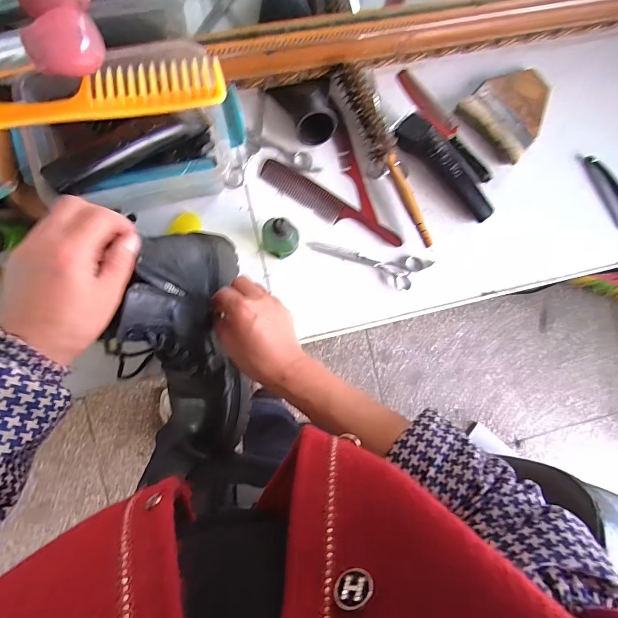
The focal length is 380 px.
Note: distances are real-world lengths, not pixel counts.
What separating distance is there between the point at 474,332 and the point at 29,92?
134.4 cm

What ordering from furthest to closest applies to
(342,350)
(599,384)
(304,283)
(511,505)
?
(599,384) > (342,350) > (304,283) > (511,505)

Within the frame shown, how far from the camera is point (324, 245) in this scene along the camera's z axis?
0.51 meters

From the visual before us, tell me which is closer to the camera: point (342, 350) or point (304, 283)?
point (304, 283)

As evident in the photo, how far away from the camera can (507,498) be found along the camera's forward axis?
0.27m

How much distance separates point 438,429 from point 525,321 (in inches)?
50.77

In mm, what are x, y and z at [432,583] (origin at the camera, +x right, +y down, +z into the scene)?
(52, 116, 161)

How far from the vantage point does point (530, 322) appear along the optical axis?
4.602ft

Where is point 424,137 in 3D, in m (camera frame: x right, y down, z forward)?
(0.151, -0.225, 0.500)

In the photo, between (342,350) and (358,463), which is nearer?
(358,463)

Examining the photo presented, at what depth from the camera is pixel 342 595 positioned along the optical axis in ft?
0.55

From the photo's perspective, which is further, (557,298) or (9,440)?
(557,298)

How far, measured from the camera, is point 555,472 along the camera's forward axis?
0.77 metres

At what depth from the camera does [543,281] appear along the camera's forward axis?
1.795 ft

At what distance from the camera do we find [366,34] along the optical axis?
0.48 meters

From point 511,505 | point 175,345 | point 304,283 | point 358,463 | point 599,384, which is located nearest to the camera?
point 358,463

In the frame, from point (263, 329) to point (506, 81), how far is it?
1.661 ft

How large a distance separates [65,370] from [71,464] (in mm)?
1134

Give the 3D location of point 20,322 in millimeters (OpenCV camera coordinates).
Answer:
(-195, 9, 258)

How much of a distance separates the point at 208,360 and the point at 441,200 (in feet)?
1.24

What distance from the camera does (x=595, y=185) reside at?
1.877 ft

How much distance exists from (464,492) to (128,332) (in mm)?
296

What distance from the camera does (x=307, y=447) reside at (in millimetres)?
226
